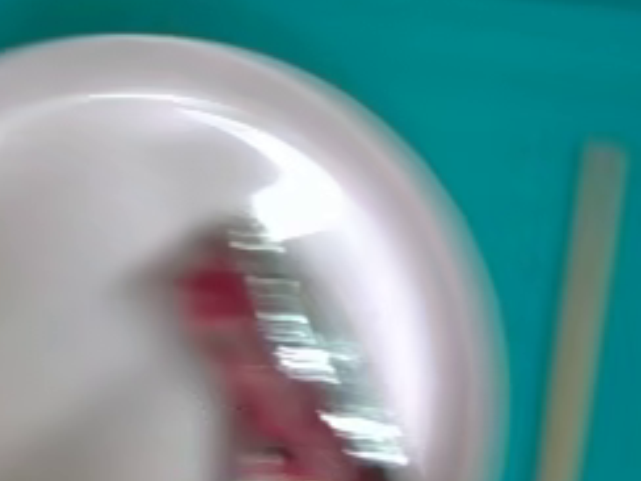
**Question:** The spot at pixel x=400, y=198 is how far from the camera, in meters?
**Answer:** Depth: 0.228 m.

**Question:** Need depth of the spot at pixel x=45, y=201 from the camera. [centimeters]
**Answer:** Approximately 21.0 cm.

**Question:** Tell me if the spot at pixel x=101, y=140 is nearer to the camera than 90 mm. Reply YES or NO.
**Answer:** NO

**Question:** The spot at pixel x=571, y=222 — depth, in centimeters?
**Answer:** The spot at pixel x=571, y=222 sits about 26.7 cm away.

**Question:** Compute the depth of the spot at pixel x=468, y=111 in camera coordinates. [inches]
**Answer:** The camera is 10.2 in from the spot at pixel x=468, y=111.

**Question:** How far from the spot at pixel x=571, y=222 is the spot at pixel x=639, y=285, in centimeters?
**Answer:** Approximately 2.9 cm.

